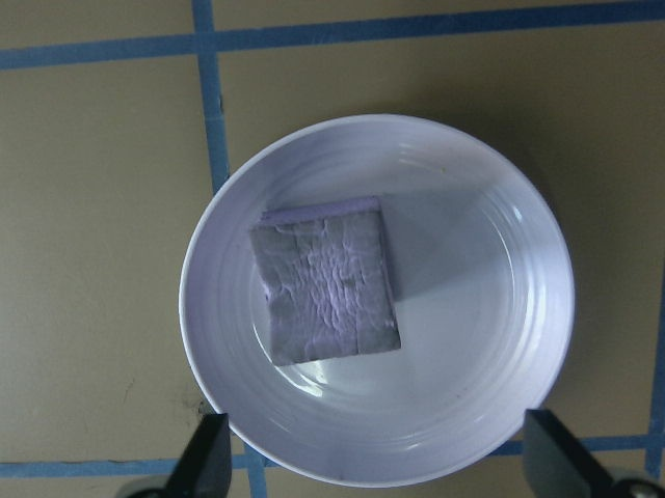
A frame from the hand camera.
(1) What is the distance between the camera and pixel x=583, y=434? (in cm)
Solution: 28.5
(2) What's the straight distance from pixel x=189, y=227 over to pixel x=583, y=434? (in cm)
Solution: 25.9
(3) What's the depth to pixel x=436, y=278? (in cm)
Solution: 26.3
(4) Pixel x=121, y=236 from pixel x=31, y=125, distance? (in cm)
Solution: 7.3
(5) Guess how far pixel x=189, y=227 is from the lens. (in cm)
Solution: 26.3
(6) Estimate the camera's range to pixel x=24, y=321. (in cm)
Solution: 27.7
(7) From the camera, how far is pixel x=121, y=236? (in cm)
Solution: 26.5
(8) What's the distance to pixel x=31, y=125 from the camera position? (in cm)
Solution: 25.3
